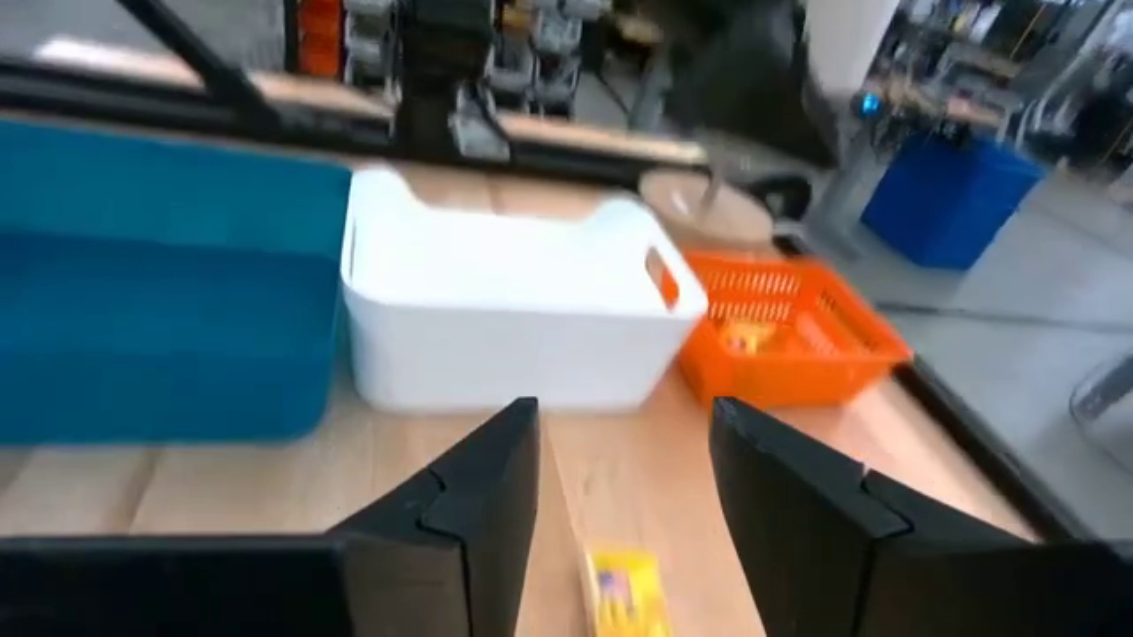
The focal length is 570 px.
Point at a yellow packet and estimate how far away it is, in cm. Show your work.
Pixel: (620, 593)
Edges: (588, 592), (662, 592)
Apparent span = 662 − 588 = 74 px
True span ≈ 3.3 cm
Distance from the camera = focal length × true span ÷ apparent span = 570 × 3.3 ÷ 74 = 25.4 cm
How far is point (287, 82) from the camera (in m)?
0.60
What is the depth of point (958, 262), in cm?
299.2
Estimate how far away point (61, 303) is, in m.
0.31
